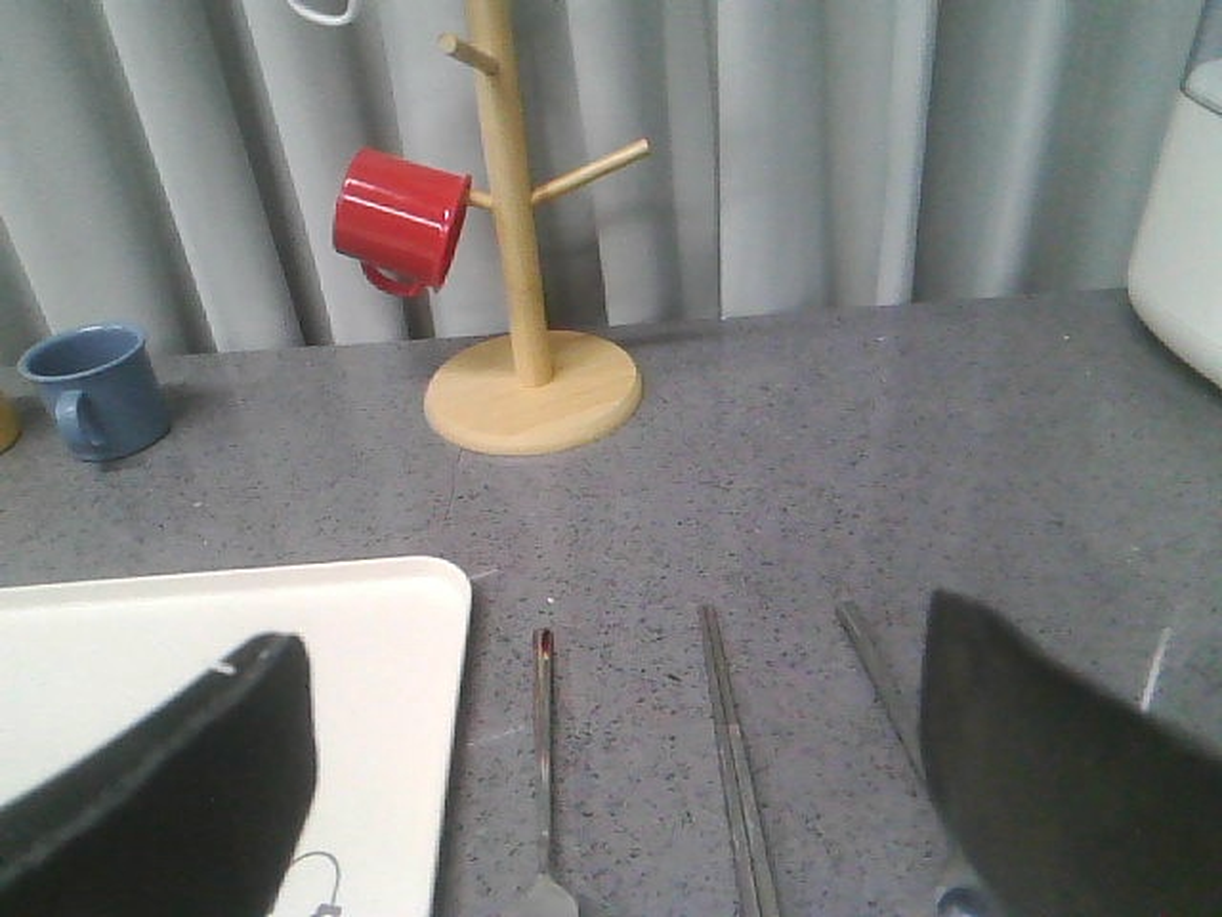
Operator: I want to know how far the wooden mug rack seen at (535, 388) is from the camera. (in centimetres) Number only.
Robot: 63.6
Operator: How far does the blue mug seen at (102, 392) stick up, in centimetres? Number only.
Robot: 6.6
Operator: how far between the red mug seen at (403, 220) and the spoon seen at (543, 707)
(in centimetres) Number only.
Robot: 30.1
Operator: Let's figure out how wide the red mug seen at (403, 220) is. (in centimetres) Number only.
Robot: 7.5
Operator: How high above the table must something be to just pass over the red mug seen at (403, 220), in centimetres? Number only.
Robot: 16.2
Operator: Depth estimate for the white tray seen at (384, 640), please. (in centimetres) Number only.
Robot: 46.1
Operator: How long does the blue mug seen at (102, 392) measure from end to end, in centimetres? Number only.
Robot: 9.3
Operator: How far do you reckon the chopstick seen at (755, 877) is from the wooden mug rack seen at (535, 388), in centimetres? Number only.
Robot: 36.3
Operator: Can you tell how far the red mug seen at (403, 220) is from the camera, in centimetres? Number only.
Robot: 56.0
